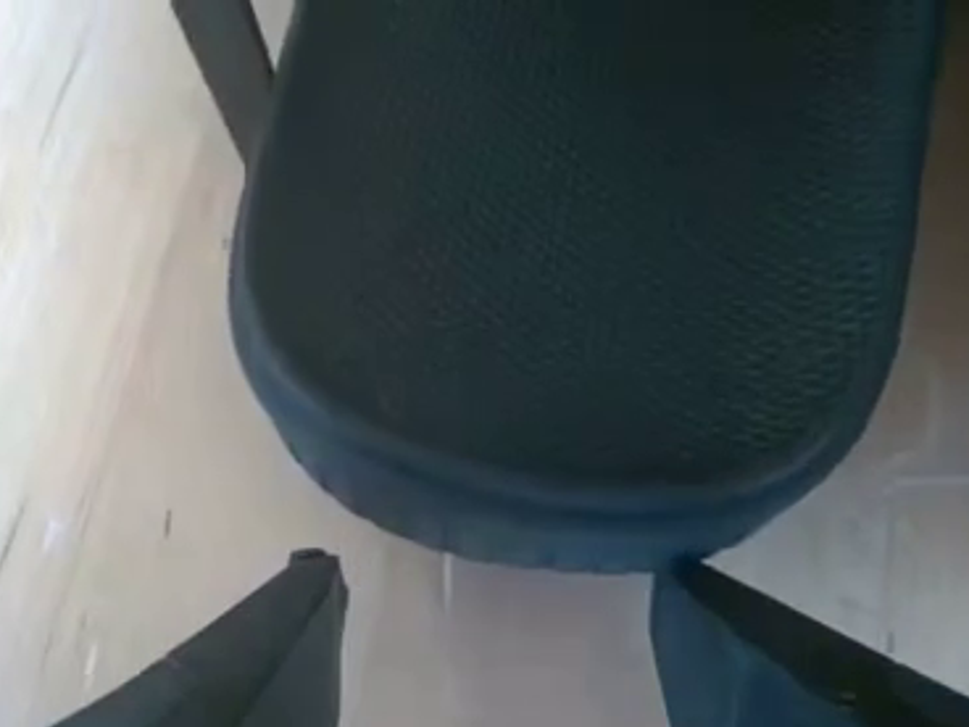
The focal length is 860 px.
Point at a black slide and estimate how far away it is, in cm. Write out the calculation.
Location: (580, 212)
Endpoints: (233, 285), (904, 285)
Apparent size = 904 - 233 = 671 px
Physical size ≈ 7.9 cm
Distance from the camera = focal length * physical size / apparent size = 860 * 7.9 / 671 = 10.1 cm
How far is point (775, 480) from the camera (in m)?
0.093
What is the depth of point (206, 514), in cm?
13.4
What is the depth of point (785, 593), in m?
0.125
